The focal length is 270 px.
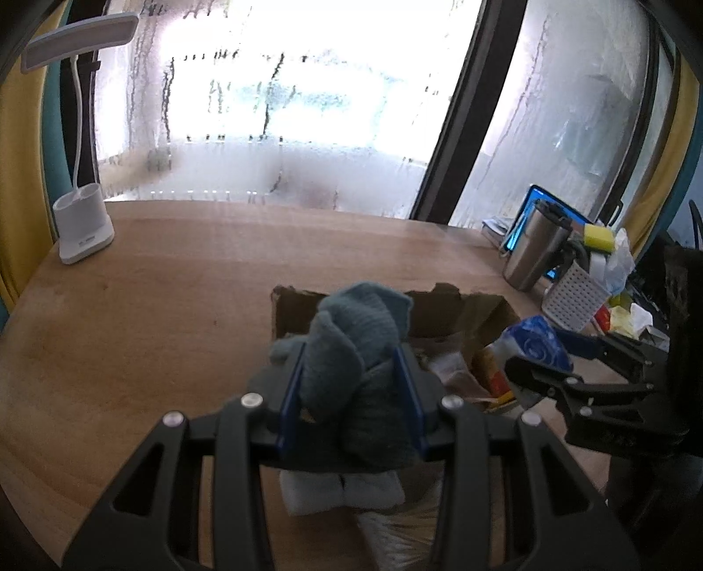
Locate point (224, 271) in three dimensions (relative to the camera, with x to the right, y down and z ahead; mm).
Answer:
(-154, -17, 307)

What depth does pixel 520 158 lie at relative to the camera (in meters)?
0.505

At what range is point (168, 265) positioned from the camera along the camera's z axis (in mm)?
287

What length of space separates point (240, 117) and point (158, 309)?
0.354 m

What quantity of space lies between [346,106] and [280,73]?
135mm

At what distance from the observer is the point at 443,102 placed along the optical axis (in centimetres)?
43.6

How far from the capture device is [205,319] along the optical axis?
249 millimetres

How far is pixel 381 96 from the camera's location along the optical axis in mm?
410

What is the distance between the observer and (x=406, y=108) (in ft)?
1.425

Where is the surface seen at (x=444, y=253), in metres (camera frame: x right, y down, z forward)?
(0.173, -0.058, 0.473)

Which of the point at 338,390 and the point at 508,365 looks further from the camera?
the point at 508,365

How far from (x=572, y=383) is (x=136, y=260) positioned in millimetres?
447

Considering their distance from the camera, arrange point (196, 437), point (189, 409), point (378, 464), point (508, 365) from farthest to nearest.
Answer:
point (189, 409) → point (508, 365) → point (378, 464) → point (196, 437)

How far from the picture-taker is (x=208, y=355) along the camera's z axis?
221mm

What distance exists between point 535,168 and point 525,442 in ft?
2.393

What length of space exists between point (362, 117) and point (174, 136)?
0.359 meters

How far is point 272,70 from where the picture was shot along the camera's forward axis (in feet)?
1.100

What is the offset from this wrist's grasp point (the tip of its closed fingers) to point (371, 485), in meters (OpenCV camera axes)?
(0.015, 0.105, 0.020)

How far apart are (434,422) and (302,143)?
1.629 ft

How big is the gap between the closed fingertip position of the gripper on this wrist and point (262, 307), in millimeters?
180

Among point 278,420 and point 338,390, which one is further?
point 338,390

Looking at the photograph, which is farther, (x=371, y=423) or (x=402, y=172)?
(x=402, y=172)

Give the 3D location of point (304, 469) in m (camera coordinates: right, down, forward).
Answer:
(-0.019, 0.079, 0.095)

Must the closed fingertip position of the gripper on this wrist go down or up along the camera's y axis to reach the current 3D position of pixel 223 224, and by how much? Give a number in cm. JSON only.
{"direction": "up", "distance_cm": 12.9}

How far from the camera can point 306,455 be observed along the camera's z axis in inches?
3.77

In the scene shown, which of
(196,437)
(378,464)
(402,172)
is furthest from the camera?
(402,172)

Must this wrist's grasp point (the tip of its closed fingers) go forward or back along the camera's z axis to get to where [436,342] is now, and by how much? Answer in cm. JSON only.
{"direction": "forward", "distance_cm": 13.5}
